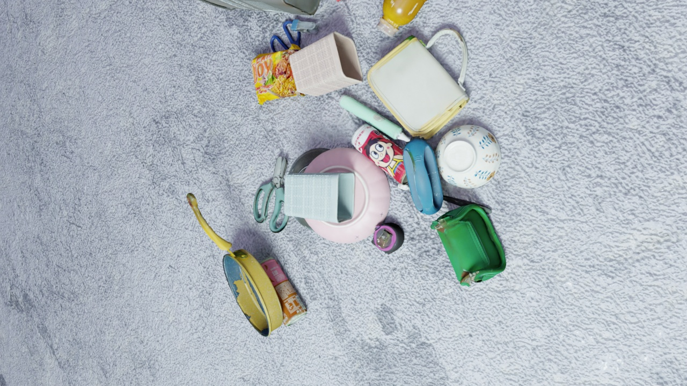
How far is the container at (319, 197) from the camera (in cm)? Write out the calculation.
Endpoints: (284, 197), (353, 197)
Real span ≈ 13.0 cm
Span in pixels = 353 − 284 = 69 px
Focal length ≈ 490 px
Distance from the camera = focal length × real span / span in pixels = 490 × 13.0 / 69 = 92.3 cm
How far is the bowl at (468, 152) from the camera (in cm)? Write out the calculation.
Endpoints: (436, 156), (501, 156)
Real span ≈ 11.2 cm
Span in pixels = 501 − 436 = 65 px
Distance from the camera = focal length × real span / span in pixels = 490 × 11.2 / 65 = 84.4 cm
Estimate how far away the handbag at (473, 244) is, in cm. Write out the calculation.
Endpoints: (453, 209), (488, 278)
Real span ≈ 13.2 cm
Span in pixels = √((488 − 453)² + (278 − 209)²) = 77 px
Distance from the camera = focal length × real span / span in pixels = 490 × 13.2 / 77 = 84.0 cm
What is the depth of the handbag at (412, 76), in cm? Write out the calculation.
Endpoints: (383, 104), (463, 38)
Real span ≈ 18.6 cm
Span in pixels = √((463 − 383)² + (104 − 38)²) = 104 px
Distance from the camera = focal length × real span / span in pixels = 490 × 18.6 / 104 = 87.6 cm
